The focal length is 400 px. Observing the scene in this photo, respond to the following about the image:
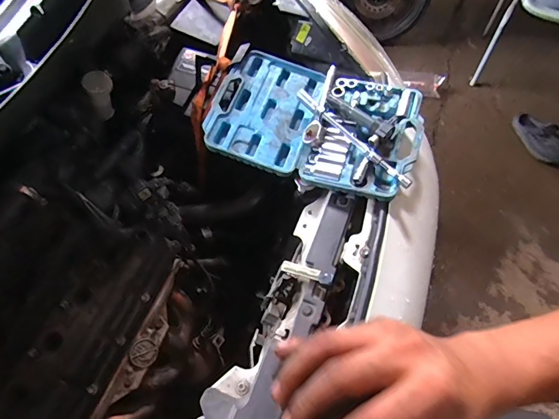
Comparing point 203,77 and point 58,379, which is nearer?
point 58,379

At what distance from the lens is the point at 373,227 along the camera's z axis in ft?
2.211

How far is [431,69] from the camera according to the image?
6.445 feet

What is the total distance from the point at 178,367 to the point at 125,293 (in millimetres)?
194

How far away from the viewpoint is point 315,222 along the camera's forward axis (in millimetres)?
716

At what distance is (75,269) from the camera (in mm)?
676

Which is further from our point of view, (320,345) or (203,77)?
(203,77)

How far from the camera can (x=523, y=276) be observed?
4.785ft

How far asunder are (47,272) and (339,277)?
1.589ft

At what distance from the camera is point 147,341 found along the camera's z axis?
0.732 meters

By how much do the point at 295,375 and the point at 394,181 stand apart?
19.59 inches

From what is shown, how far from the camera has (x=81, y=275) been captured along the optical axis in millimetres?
677

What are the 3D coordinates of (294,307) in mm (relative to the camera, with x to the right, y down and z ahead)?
(24, 157, 644)

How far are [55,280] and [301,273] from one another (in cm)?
40.3

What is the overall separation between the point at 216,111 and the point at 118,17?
1.024 feet

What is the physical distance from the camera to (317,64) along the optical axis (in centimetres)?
93.5

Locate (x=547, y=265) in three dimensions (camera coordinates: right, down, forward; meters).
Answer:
(0.971, 0.204, 1.463)

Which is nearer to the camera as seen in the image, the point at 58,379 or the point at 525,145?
the point at 58,379

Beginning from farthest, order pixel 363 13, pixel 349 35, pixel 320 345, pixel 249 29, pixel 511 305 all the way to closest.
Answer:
pixel 363 13 → pixel 511 305 → pixel 249 29 → pixel 349 35 → pixel 320 345

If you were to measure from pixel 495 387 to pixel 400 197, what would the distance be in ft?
1.563

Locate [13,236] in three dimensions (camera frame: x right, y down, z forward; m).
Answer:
(-0.431, 0.044, 0.652)

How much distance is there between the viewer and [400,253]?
674mm

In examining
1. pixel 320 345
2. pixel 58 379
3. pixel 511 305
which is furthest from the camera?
pixel 511 305
